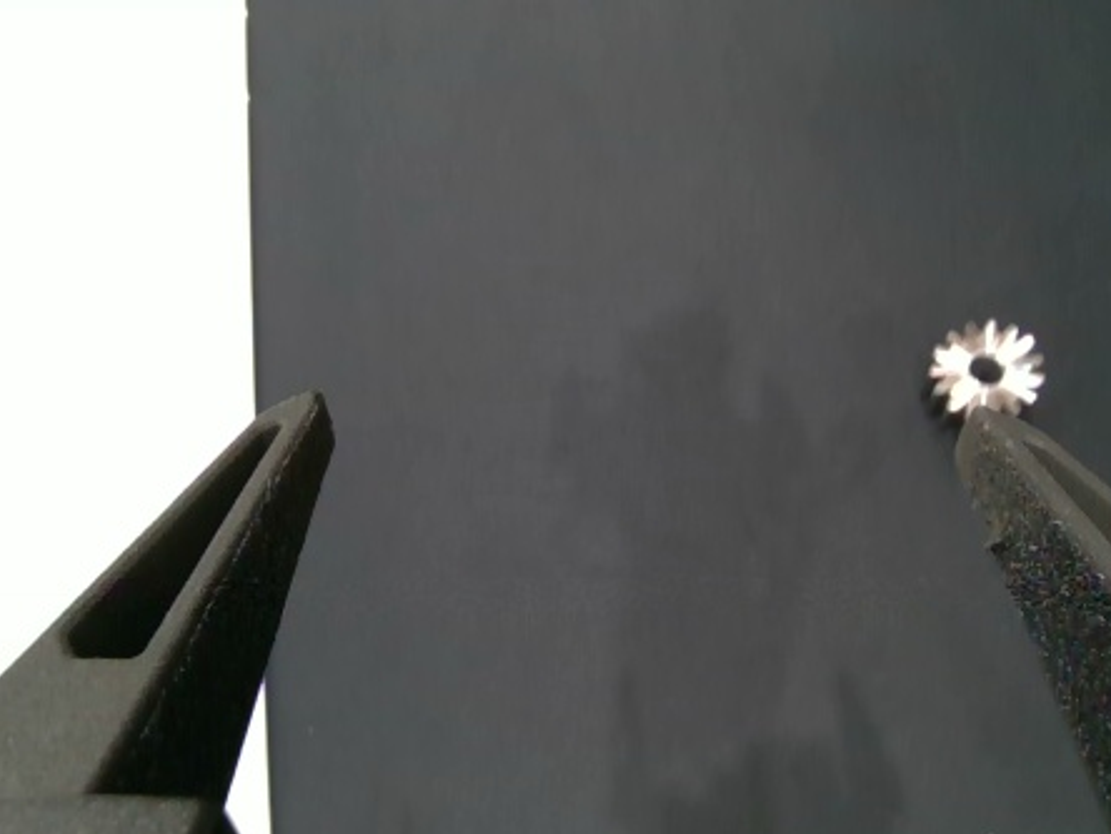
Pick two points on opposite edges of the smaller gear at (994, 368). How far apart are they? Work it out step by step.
Actual size ≈ 5.0 cm
Edges: (929, 371), (1039, 366)
Size in pixels = √((1039 − 929)² + (371 − 366)²) = 110 px
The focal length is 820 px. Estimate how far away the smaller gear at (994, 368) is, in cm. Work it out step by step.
Depth = focal length × actual size ÷ size in pixels = 820 × 5.0 ÷ 110 = 37.3 cm
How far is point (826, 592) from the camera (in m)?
0.402
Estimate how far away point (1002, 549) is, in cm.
11.4
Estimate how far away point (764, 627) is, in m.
0.405
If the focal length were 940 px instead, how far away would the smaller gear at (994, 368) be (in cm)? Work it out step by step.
Depth = focal length × actual size ÷ size in pixels = 940 × 5.0 ÷ 110 = 42.7 cm
